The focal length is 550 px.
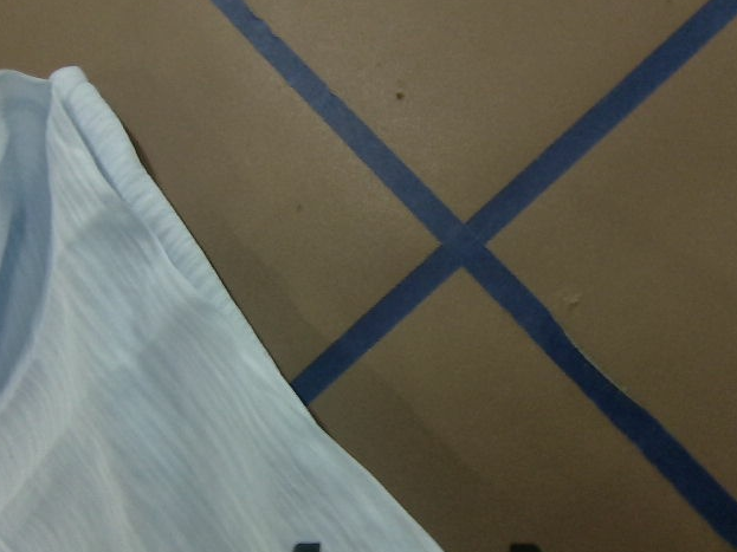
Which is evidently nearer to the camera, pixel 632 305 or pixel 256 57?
pixel 632 305

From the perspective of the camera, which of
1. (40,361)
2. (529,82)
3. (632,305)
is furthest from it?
(40,361)

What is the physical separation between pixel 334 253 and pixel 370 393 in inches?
1.97

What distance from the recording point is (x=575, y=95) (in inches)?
7.21

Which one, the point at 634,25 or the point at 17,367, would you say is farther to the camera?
the point at 17,367

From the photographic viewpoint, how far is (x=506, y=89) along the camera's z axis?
190 millimetres

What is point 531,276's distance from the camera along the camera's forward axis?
0.571 feet

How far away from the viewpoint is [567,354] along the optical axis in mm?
166

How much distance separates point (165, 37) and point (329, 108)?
86 mm

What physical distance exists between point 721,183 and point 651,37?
2.17 inches

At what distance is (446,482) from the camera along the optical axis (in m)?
0.165

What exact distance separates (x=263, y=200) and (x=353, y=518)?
114mm

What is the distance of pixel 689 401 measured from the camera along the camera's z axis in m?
0.156

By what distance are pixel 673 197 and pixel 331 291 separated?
0.369ft

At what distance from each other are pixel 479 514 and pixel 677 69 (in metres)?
0.154

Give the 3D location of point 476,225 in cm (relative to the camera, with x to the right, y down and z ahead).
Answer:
(3.6, -1.7, 18.2)

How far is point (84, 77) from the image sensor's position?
0.733 feet

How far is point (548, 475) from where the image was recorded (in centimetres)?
16.0

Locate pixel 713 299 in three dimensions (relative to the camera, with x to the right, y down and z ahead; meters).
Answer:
(0.101, 0.007, 0.160)

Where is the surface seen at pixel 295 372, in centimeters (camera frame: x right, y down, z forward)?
(-2.5, 3.3, 18.5)

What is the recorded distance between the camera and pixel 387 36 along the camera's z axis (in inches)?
8.15

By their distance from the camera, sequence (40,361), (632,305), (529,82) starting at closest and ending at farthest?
(632,305) → (529,82) → (40,361)

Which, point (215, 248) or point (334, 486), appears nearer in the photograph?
point (334, 486)
